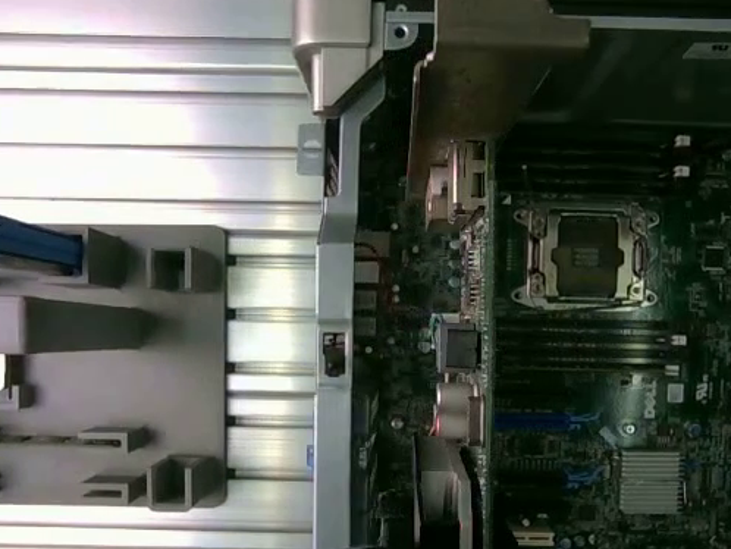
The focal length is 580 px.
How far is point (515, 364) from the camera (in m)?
0.405
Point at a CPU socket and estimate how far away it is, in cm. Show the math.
Position in the image: (586, 247)
Edge pixels: (527, 256), (646, 256)
Apparent span = 646 - 527 = 119 px
True span ≈ 8.3 cm
Distance = focal length × true span / apparent span = 580 × 8.3 / 119 = 40.5 cm
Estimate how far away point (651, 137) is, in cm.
40.0
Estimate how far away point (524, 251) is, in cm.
40.4
